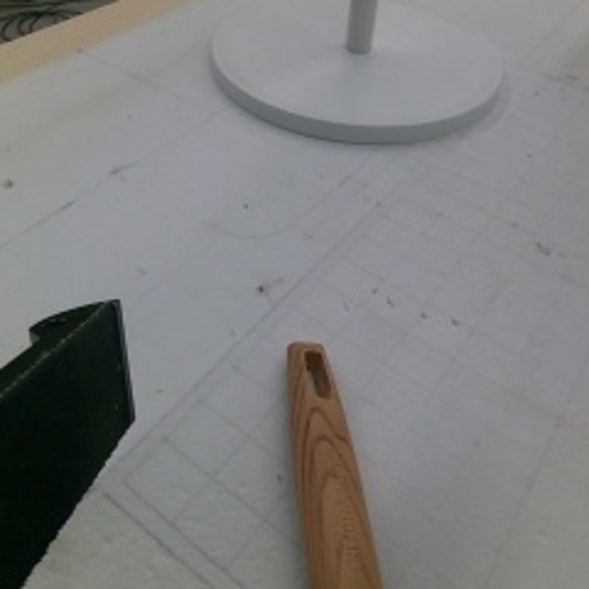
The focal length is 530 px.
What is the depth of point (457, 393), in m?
0.215
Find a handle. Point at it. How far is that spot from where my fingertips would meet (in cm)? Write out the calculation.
Where the fingertips would meet: at (374, 330), depth ≈ 11.4 cm
Handle: at (330, 472), depth ≈ 17.3 cm
Ahead = object depth - fingertip depth = 17.3 - 11.4 = 5.9 cm
Right of the fingertips ≈ -0.9 cm
Down from the fingertips ≈ 5.0 cm
Straight-line distance = sqrt(ahead^2 + right^2 + down^2) = sqrt(5.9^2 + (-0.9)^2 + 5.0^2) = 7.8 cm
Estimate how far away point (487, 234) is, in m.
0.280
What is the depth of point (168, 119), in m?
0.327
